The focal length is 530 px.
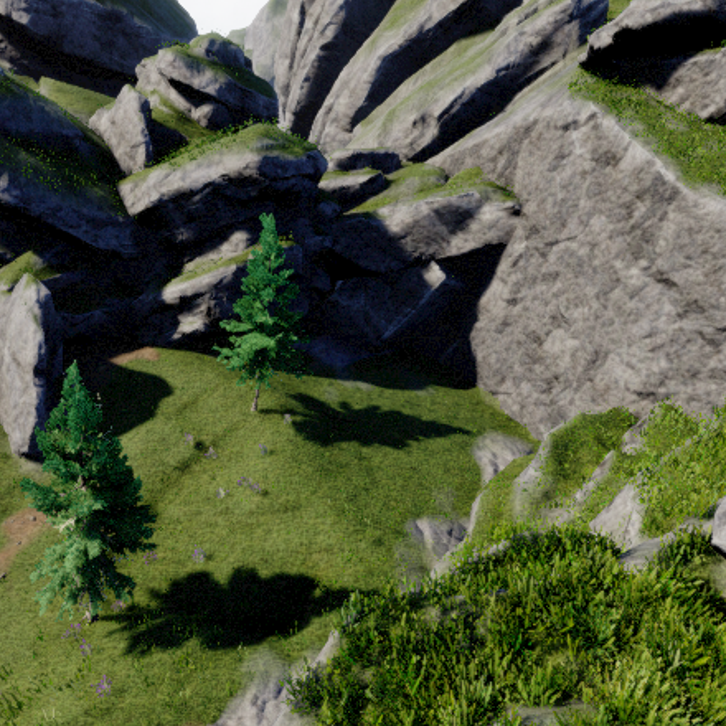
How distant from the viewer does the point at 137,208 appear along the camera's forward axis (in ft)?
101

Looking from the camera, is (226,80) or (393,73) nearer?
(226,80)

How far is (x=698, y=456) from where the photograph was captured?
1808 cm

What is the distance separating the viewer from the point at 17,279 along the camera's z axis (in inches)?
1150

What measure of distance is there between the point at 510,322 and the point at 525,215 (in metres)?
6.60

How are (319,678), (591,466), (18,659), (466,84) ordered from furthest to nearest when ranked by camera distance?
(466,84) > (591,466) > (18,659) > (319,678)

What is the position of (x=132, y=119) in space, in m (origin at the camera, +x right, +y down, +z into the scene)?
(-14.31, -14.95, 32.41)

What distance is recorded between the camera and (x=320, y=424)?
96.6 feet

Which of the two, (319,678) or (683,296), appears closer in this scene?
(319,678)

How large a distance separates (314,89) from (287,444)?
5233 centimetres

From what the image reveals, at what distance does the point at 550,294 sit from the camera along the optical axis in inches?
1257

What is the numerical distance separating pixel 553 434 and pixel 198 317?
69.6 ft

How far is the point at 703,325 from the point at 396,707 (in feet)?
71.1

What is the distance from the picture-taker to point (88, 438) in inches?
599

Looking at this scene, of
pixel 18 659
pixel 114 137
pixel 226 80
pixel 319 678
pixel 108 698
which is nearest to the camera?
pixel 319 678

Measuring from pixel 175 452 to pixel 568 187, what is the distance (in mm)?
25536

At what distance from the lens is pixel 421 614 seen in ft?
36.8

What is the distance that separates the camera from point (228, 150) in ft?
95.5

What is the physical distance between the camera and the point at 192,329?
32233 mm

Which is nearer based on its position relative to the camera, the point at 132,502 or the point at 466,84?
the point at 132,502

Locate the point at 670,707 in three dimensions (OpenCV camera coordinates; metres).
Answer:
(4.38, 4.95, 7.67)

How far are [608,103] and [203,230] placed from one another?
23.2 metres

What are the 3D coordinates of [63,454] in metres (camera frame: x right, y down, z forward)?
(-9.21, 2.82, 15.38)
